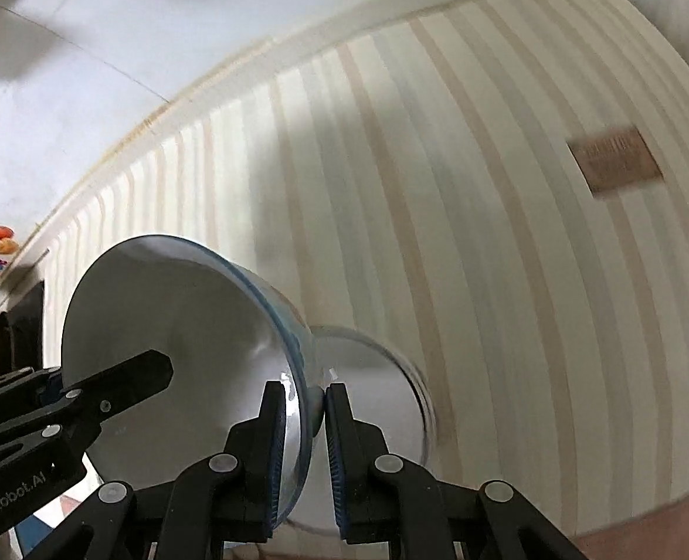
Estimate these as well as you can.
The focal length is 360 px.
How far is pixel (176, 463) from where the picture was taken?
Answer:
5.6 in.
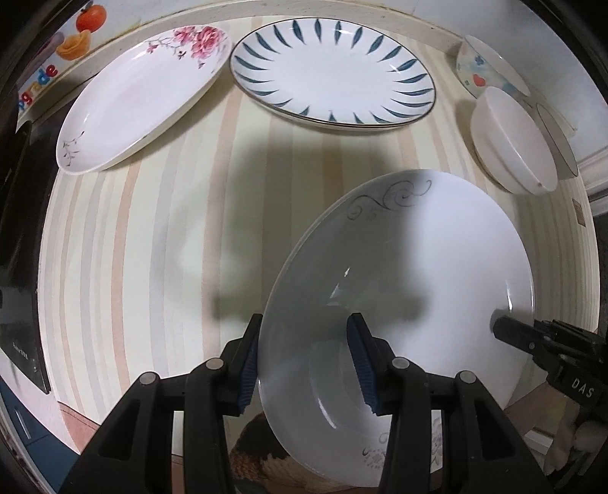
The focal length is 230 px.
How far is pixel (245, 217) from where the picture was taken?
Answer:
5.5 in.
